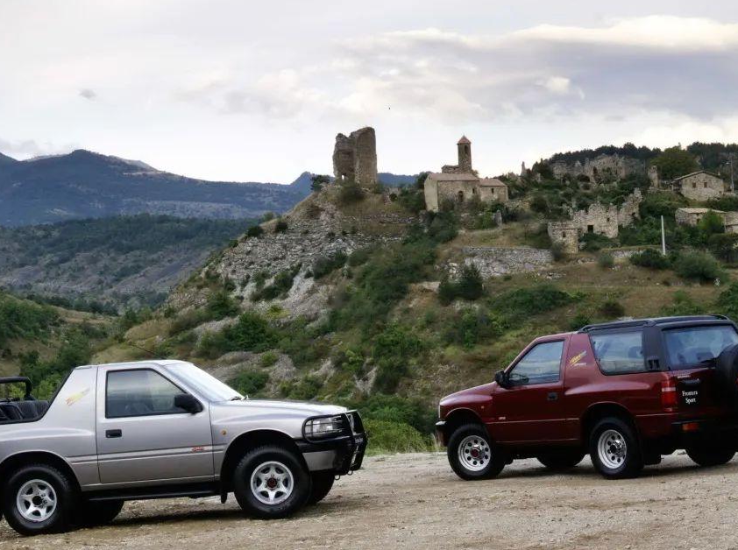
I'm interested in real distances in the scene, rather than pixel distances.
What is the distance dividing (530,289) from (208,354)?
889 inches

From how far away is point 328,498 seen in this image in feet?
50.5

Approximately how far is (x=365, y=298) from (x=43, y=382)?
21.4 m

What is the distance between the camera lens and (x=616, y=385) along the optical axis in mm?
15297

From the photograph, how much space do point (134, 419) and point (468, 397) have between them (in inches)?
204

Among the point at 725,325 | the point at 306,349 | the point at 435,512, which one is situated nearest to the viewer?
the point at 435,512

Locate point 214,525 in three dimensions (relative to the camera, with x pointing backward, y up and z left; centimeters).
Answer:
(-1350, -272, 168)

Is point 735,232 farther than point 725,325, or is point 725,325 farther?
point 735,232

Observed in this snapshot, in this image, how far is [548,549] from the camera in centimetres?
1046

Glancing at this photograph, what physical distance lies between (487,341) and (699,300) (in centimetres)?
1076

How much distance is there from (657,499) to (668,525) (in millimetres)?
1824

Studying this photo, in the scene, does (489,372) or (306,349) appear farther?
(306,349)

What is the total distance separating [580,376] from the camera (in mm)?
15801

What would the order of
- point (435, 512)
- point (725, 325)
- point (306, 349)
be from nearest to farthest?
point (435, 512), point (725, 325), point (306, 349)

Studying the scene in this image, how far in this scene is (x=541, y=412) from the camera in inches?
636

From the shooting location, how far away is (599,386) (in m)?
15.5

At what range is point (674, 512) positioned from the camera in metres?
11.9

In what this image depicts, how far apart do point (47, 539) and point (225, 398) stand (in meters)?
2.51

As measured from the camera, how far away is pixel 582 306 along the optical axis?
210 feet

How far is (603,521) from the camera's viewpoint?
11714 mm

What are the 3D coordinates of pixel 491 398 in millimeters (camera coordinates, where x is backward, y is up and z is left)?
(-16760, -1657, -1645)

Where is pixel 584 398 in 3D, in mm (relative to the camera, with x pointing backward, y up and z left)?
(-15630, -1555, -2697)

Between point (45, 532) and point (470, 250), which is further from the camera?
point (470, 250)
